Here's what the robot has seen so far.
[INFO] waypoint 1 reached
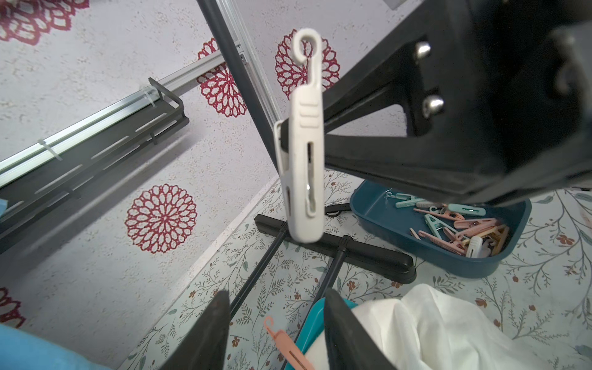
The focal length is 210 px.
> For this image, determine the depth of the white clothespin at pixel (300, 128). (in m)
In this image, the depth of the white clothespin at pixel (300, 128) is roughly 0.078 meters.
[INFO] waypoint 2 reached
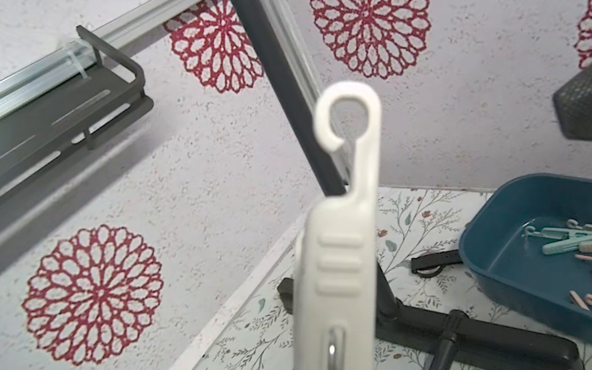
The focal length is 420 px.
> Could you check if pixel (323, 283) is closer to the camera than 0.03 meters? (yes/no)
no
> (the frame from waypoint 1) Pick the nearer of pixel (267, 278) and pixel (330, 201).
Depth-wise, of pixel (267, 278) and pixel (330, 201), the nearer is pixel (267, 278).
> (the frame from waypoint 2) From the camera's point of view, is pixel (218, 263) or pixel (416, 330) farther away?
Of the pair pixel (416, 330) and pixel (218, 263), the one farther out is pixel (218, 263).
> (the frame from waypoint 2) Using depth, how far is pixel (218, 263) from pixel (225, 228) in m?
The distance of pixel (218, 263) from pixel (225, 228) is about 0.053 meters.
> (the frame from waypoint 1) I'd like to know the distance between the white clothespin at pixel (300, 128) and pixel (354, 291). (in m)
Between the white clothespin at pixel (300, 128) and pixel (354, 291), the distance is 0.372 meters.
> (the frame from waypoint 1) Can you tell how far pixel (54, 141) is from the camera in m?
In camera coordinates, pixel (54, 141) has a depth of 0.357 meters.
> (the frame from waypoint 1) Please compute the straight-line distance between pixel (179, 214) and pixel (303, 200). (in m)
The estimated distance from pixel (303, 200) to pixel (179, 214) is 0.552 meters.
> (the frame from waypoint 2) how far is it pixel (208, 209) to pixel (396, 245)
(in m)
Pixel (208, 209) and pixel (396, 245) sit about 0.292 meters from each other.
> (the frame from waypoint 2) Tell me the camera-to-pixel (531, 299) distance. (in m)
From the lens, pixel (531, 299) is about 0.401 meters away.
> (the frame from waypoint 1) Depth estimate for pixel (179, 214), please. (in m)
Seen from the camera, pixel (179, 214) lies at a depth of 0.549 meters.
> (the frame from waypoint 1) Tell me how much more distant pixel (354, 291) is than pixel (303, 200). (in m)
Along the optical axis, pixel (354, 291) is offset behind pixel (303, 200) by 0.289 meters.
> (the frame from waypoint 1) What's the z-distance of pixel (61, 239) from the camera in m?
The camera is separated from pixel (61, 239) by 0.401 meters.
